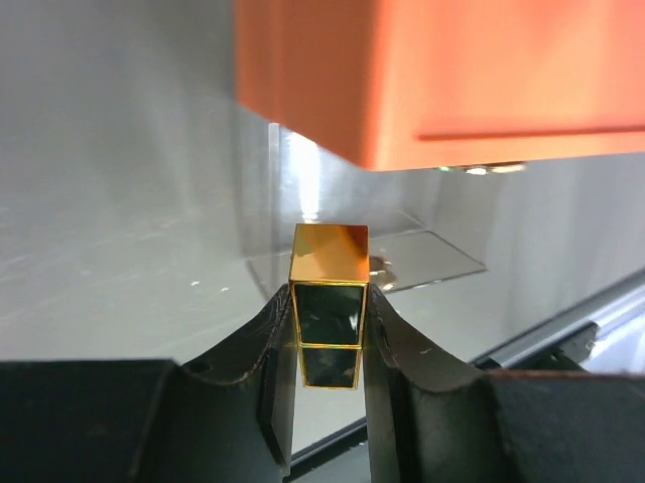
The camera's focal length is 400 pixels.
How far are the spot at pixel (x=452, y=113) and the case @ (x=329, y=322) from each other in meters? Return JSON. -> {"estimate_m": 0.075}
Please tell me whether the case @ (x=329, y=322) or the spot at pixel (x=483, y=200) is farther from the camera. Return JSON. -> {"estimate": "spot at pixel (x=483, y=200)"}
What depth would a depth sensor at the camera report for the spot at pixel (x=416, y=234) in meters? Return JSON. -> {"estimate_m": 0.330}
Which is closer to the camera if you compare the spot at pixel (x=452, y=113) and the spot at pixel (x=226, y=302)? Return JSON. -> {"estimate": "spot at pixel (x=452, y=113)"}
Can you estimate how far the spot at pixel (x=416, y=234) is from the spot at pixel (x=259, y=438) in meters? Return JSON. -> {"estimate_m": 0.277}
